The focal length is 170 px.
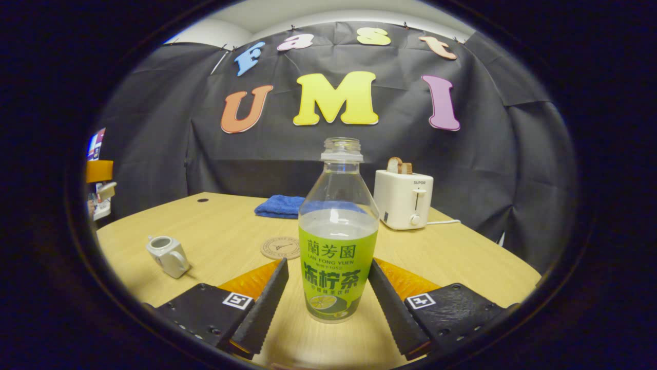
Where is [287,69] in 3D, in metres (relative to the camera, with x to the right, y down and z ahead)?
(-0.224, -0.710, 0.622)

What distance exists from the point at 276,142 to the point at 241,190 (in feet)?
1.054

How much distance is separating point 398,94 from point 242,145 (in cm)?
76.8

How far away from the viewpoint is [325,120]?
635 mm

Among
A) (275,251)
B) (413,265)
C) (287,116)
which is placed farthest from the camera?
(287,116)

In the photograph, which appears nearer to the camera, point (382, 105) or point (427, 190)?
point (427, 190)

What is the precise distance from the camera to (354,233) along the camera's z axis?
0.107m

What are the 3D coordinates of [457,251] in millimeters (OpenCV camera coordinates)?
(291, 162, 267)

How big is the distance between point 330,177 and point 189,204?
2.286 feet

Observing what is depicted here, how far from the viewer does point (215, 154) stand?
0.720m

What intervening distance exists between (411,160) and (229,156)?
85.2 centimetres

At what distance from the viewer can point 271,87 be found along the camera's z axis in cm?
65.4

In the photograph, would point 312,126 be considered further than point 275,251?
Yes

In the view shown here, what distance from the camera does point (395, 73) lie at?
0.535m

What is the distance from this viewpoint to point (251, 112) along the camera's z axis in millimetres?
678

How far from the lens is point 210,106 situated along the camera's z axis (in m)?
0.697

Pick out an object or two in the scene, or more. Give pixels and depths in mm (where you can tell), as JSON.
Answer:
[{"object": "round coaster", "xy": [281, 247], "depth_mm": 311}, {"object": "capless water bottle", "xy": [337, 257]}, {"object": "wooden table", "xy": [451, 257], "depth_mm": 251}, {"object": "small grey teapot", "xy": [166, 255]}]

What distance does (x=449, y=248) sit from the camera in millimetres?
288
